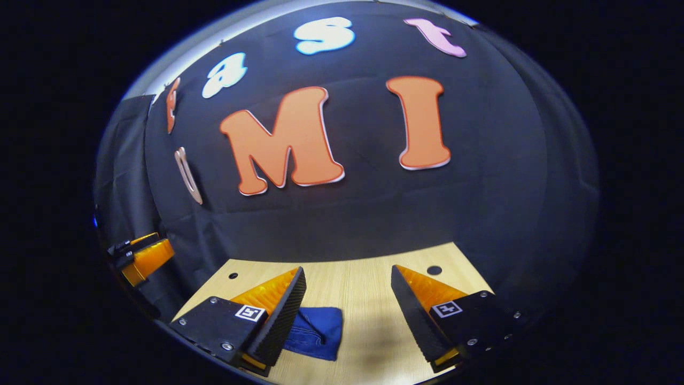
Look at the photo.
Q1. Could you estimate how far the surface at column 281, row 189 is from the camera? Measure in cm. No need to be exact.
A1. 52 centimeters

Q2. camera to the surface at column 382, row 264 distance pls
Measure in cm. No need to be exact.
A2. 59 centimeters

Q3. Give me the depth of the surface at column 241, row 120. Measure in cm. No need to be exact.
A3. 42 centimeters

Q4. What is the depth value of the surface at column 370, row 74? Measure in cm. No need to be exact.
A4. 35 centimeters

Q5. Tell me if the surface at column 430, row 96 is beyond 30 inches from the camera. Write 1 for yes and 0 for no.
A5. 0

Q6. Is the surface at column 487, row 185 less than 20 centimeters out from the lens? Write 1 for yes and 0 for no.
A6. 0

